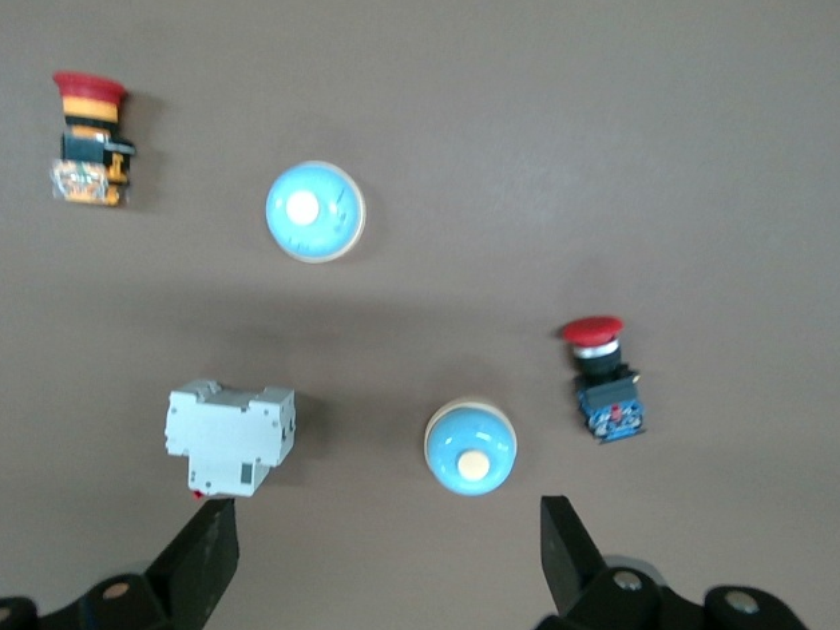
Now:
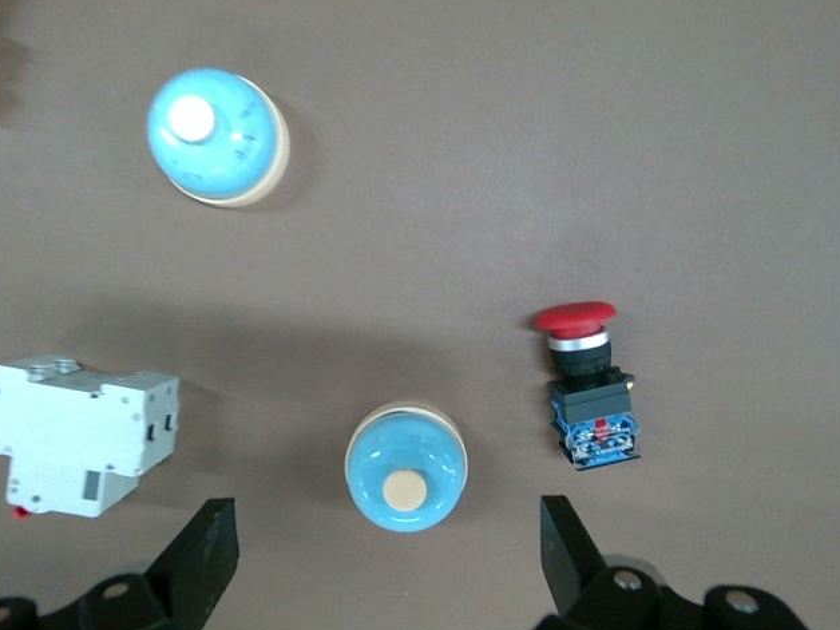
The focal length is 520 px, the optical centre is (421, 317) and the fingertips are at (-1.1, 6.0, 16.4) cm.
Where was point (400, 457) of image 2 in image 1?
[467, 441]
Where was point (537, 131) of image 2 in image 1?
[555, 186]
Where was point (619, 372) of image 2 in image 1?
[628, 369]
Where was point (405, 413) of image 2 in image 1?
[468, 409]
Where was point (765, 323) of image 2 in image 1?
[742, 323]
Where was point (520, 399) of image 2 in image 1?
[554, 391]
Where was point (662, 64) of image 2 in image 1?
[651, 126]
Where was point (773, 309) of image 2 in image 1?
[748, 312]
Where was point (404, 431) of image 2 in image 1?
[468, 422]
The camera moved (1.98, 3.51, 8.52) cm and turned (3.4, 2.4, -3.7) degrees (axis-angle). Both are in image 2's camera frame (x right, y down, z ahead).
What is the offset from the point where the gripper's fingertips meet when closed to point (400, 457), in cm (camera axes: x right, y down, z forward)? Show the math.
Same point in image 1: (467, 441)
Lens distortion: small
Corrected for the turn = (467, 441) rotated by (-3.4, -2.4, 3.7) degrees = (436, 476)
Disparity in x = 436 − 400 = 36 px
Pixels from centre = 436 − 421 = 15 px
Depth = (focal length × move right − pixels from centre × move ahead) ÷ disparity = (520 × 1.98 − 15 × 8.52) ÷ 36 = (1029.6 − 127.8) ÷ 36 = 901.8 ÷ 36 = 25.0 cm
Right of the camera = (x − centre x) × depth ÷ focal length = (400 − 421) × 25.0 ÷ 520 = -1.0 cm
Down from the camera = (y − centre y) × depth ÷ focal length = (457 − 317) × 25.0 ÷ 520 = 6.7 cm
Offset = (right, down, depth) − fingertips = (-1.0, 6.7, 25.0) − (-1.1, 6.0, 16.4) = (0.1, 0.7, 8.6) cm
Would the fingertips close on that exact spot? no
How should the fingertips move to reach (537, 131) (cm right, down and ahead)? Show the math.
Same point in image 1: (555, 186)
Lens distortion: small
Corrected for the turn = (555, 186) rotated by (-3.4, -2.4, 3.7) degrees = (537, 227)
Disparity in y = 227 − 131 = 96 px
Pixels from centre = 227 − 317 = -90 px
Depth = (focal length × move down − pixels from centre × move ahead) ÷ disparity = (520 × 3.51 − (-90) × 8.52) ÷ 96 = (1825.2 − (-766.8)) ÷ 96 = 2592 ÷ 96 = 27.0 cm
Right of the camera = (x − centre x) × depth ÷ focal length = (537 − 421) × 27.0 ÷ 520 = 6.0 cm
Down from the camera = (y − centre y) × depth ÷ focal length = (131 − 317) × 27.0 ÷ 520 = -9.7 cm
Offset = (right, down, depth) − fingertips = (6.0, -9.7, 27.0) − (-1.1, 6.0, 16.4) = (7.1, -15.7, 10.6) cm
Would the fingertips close on that exact spot? no
